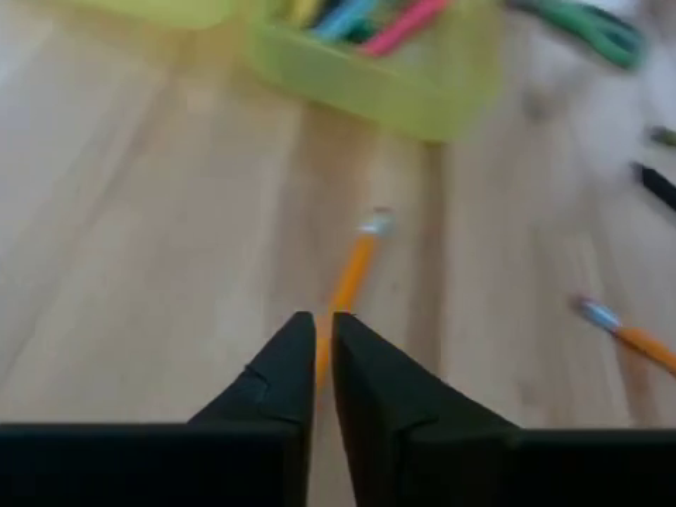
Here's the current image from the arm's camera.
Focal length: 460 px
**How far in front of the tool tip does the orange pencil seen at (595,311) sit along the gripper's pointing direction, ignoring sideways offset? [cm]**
10.7cm.

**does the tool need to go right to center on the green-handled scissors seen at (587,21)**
Yes.

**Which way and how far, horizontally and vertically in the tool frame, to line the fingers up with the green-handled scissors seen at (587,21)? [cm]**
Right by 24.9cm, up by 11.4cm.

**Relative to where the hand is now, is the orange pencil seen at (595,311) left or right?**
Right.

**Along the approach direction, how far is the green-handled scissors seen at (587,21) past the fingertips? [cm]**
34.0cm.

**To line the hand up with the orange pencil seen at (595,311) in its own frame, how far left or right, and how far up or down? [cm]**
Right by 14.4cm, down by 4.7cm.

